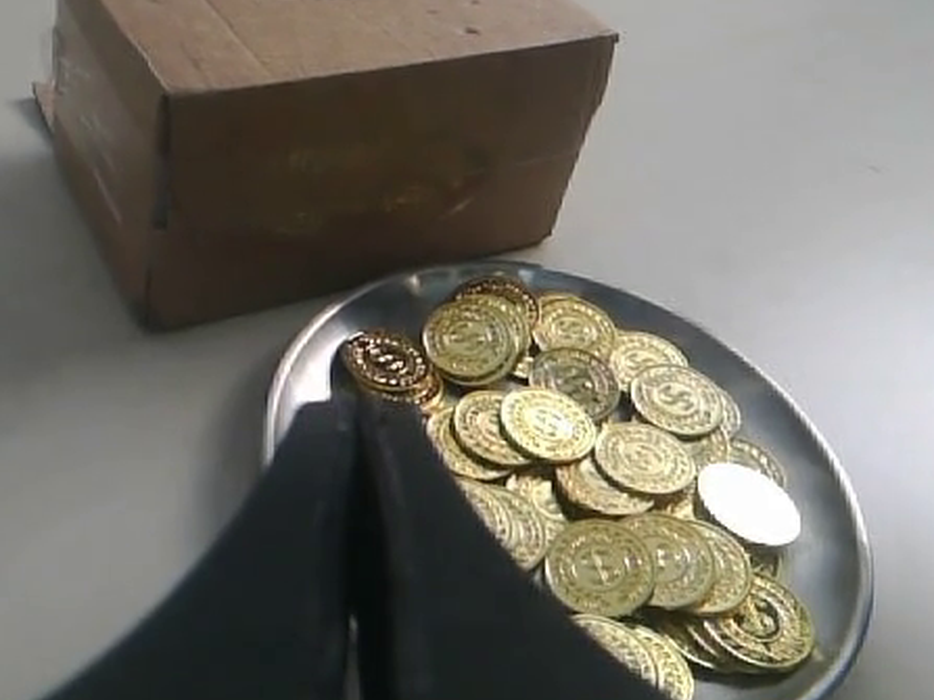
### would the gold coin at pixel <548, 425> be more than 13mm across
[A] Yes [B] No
A

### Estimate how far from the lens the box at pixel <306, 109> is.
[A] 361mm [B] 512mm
A

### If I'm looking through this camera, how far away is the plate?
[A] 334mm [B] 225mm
A

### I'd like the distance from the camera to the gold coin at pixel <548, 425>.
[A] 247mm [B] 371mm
B

